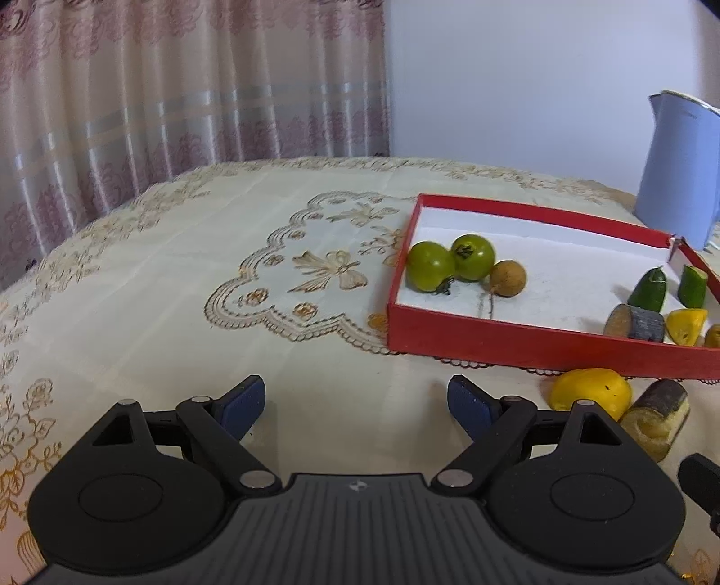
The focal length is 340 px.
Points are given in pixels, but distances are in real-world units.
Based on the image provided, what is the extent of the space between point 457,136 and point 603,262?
3.423ft

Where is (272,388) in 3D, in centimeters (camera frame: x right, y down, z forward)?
(-4.6, 4.8, 17.3)

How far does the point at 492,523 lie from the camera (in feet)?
0.15

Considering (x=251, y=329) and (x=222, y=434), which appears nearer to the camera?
(x=222, y=434)

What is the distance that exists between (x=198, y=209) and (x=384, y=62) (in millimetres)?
1089

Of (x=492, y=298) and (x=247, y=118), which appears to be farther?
(x=247, y=118)

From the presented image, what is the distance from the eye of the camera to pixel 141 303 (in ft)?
0.80

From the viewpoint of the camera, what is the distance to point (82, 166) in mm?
534

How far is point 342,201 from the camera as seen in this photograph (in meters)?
0.41

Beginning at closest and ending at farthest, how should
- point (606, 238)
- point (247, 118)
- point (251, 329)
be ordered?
1. point (251, 329)
2. point (606, 238)
3. point (247, 118)

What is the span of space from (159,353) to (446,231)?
27.2 cm

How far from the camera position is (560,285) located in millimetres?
239

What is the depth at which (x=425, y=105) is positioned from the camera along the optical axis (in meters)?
1.12

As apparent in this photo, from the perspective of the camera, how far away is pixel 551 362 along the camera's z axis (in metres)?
0.17

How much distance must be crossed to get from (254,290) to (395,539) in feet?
0.76

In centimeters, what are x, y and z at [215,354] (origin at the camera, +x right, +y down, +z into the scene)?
(-8.9, 3.5, 19.6)

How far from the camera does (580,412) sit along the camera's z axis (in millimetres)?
80

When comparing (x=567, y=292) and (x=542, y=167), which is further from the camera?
(x=542, y=167)

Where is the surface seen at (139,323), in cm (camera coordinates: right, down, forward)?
(-16.9, 1.9, 22.2)

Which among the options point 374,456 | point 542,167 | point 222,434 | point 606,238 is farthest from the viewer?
point 542,167

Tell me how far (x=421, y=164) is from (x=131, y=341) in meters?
0.52

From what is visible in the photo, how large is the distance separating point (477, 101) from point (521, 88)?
0.583 feet

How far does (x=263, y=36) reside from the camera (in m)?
0.71
